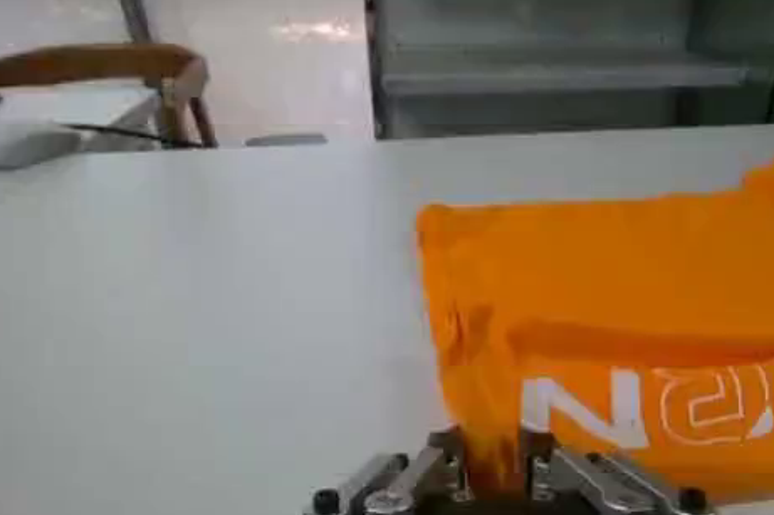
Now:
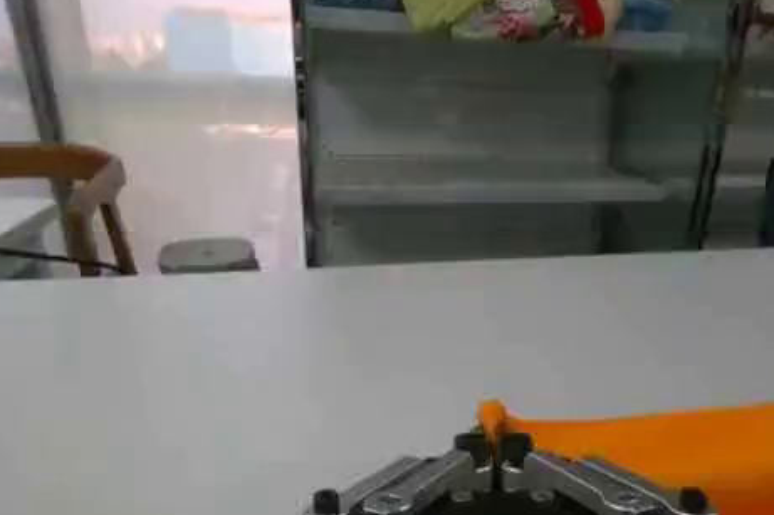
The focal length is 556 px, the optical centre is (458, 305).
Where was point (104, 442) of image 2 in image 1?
[223, 258]
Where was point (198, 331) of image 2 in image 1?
[287, 187]
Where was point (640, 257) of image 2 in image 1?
[693, 131]
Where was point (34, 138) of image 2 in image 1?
[125, 39]
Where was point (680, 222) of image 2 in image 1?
[759, 109]
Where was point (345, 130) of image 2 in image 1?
[412, 20]
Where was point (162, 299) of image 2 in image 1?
[255, 165]
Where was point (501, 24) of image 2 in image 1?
out of view
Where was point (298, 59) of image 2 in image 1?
out of view
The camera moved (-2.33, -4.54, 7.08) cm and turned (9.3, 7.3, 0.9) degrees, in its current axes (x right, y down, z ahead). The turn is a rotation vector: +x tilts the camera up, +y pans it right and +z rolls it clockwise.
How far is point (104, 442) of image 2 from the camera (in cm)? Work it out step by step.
Same point in image 1: (223, 258)
Lens distortion: small
Corrected for the turn = (223, 258) rotated by (-9.3, -7.3, -0.9) degrees = (134, 353)
Shift in y = 353 - 442 = -89 px
Pixels from centre = 353 - 305 = 48 px
Depth = (focal length * move down - pixels from centre * move ahead) / shift = (556 * (-4.54) - 48 * 7.08) / (-89) = (-2524.24 - 339.84) / (-89) = -2864.08 / (-89) = 32.2 cm
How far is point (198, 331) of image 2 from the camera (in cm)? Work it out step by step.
Same point in image 1: (287, 187)
Lens distortion: small
Corrected for the turn = (287, 187) rotated by (-9.3, -7.3, -0.9) degrees = (209, 279)
Shift in y = 279 - 331 = -52 px
Pixels from centre = 279 - 305 = -26 px
Depth = (focal length * move down - pixels from centre * move ahead) / shift = (556 * (-4.54) - (-26) * 7.08) / (-52) = (-2524.24 - (-184.08)) / (-52) = -2340.16 / (-52) = 45.0 cm
